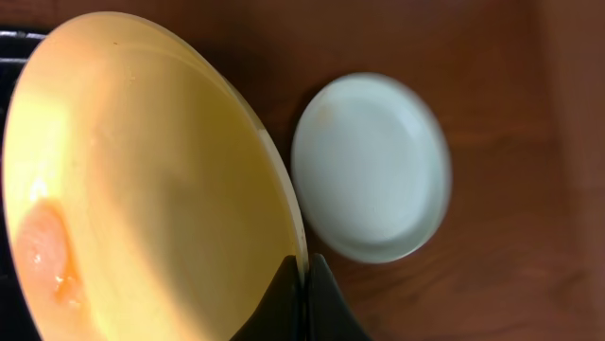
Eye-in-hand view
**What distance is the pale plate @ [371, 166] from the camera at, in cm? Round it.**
33 cm

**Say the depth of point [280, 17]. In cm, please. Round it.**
32 cm

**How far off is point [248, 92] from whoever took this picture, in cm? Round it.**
29 cm

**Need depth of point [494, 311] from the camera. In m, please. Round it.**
0.37 m

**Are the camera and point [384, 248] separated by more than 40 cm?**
no

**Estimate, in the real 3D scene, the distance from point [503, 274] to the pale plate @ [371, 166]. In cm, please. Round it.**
23 cm

